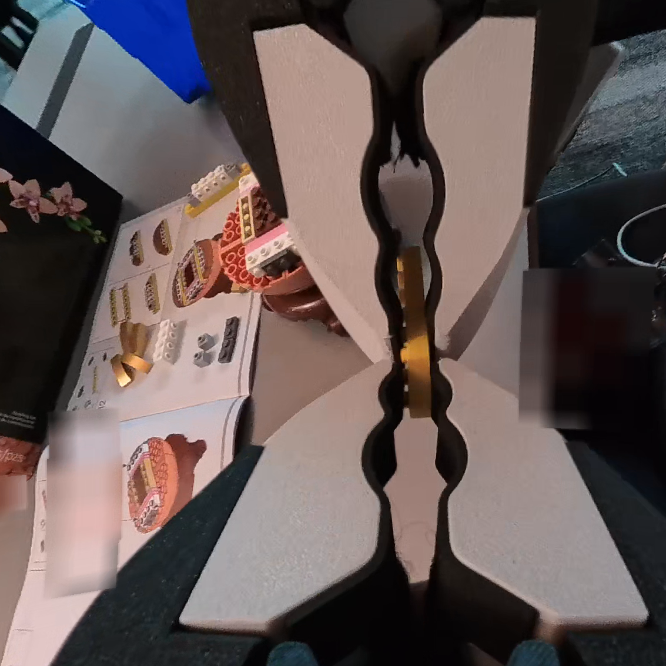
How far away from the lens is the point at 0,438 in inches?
14.75

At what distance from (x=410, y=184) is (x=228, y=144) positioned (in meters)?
0.20

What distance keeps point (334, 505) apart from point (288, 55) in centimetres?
10.3

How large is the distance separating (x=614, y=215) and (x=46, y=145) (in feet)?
1.44

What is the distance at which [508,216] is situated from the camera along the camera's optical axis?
12.4cm

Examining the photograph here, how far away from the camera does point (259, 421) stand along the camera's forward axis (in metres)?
0.28

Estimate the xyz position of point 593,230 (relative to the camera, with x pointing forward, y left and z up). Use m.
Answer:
(0.304, -0.176, 0.067)

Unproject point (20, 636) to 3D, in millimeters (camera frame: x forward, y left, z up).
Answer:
(313, 193, -195)

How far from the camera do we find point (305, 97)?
0.12 metres

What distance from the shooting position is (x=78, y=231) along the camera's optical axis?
0.46m

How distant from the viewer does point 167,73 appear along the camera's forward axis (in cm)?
47.0

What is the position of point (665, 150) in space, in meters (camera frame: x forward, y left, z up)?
(0.936, -0.693, 0.373)

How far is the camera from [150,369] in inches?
14.26

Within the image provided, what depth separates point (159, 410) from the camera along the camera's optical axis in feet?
1.11

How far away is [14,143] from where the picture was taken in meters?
0.43
